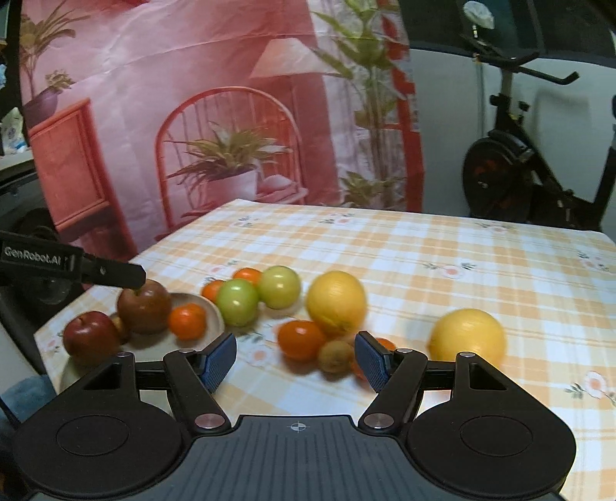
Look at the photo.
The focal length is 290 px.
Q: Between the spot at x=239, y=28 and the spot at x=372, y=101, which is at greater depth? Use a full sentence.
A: Between the spot at x=372, y=101 and the spot at x=239, y=28, the one that lies farther from the camera is the spot at x=372, y=101.
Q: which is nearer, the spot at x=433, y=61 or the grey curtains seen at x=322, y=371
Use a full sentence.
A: I can't tell, because I don't see any grey curtains.
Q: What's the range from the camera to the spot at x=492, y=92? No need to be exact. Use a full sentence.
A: From the viewpoint of this photo, the spot at x=492, y=92 is 42 inches away.
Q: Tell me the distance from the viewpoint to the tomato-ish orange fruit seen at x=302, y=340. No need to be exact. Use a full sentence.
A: The tomato-ish orange fruit seen at x=302, y=340 is at a depth of 9 inches.
